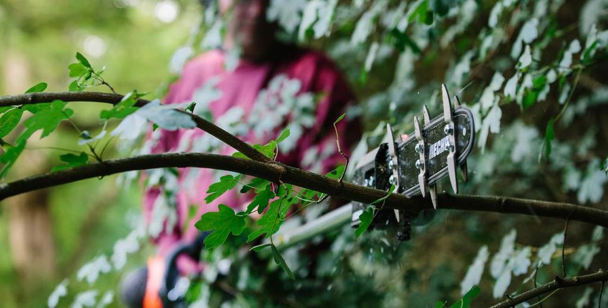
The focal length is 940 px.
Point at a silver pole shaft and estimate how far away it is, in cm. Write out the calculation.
Position in the image: (314, 228)
Endpoints: (268, 242), (351, 210)
Size in pixels = √((351 − 268)² + (242 − 210)²) = 89 px
Real size ≈ 16.4 cm
Depth = focal length × real size / size in pixels = 940 × 16.4 / 89 = 173.2 cm
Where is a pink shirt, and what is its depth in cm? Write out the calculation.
Position in the image: (244, 99)
Endpoints: (144, 199), (339, 73)
Size in pixels = √((339 − 144)² + (199 − 73)²) = 232 px
Real size ≈ 62.6 cm
Depth = focal length × real size / size in pixels = 940 × 62.6 / 232 = 253.6 cm
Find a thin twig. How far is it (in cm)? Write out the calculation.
Position in the image: (340, 153)
Endpoints: (336, 121), (341, 183)
Size in pixels = √((341 − 336)² + (183 − 121)²) = 62 px
Real size ≈ 8.0 cm
Depth = focal length × real size / size in pixels = 940 × 8.0 / 62 = 121.3 cm
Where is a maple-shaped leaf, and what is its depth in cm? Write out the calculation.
Position in the image: (220, 225)
Endpoints: (199, 229), (243, 216)
Size in pixels = √((243 − 199)² + (229 − 216)²) = 46 px
Real size ≈ 5.8 cm
Depth = focal length × real size / size in pixels = 940 × 5.8 / 46 = 118.5 cm
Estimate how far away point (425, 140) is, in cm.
118.8
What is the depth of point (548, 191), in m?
2.930
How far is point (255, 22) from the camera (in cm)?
261.0
